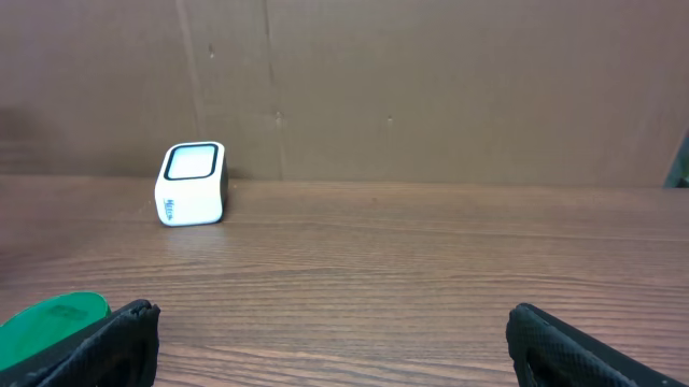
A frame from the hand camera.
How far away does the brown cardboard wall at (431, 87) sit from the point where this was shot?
I'd say 56 centimeters.
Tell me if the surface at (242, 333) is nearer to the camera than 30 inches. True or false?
True
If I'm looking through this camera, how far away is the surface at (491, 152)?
About 59 centimeters from the camera.
